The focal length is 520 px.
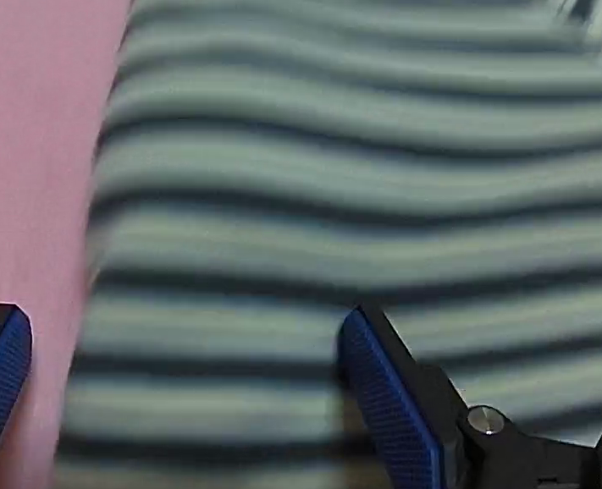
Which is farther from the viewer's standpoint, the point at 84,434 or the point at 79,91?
the point at 79,91

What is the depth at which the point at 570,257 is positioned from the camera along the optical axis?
0.133 metres

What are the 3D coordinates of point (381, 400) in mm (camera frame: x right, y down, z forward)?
(16, 29, 94)

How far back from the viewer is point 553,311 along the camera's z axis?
126mm

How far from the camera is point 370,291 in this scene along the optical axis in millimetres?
120

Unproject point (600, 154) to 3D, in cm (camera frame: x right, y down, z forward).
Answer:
(10.2, -2.5, 15.2)

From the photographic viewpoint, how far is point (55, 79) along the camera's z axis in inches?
6.07

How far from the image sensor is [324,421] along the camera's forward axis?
105 millimetres

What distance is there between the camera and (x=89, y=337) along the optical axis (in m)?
0.097

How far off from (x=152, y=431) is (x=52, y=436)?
1.13 inches

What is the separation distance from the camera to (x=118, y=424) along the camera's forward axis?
94 mm

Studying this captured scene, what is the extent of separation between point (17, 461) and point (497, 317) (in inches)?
4.65

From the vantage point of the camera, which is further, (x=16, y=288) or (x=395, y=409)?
(x=16, y=288)

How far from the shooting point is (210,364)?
102 millimetres

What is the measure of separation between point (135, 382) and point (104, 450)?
15mm

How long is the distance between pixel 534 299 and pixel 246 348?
76mm

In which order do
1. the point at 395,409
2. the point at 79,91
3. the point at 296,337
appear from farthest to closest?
1. the point at 79,91
2. the point at 296,337
3. the point at 395,409

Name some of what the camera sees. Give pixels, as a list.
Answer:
- folded grey-and-cream striped knit garment (394,148)
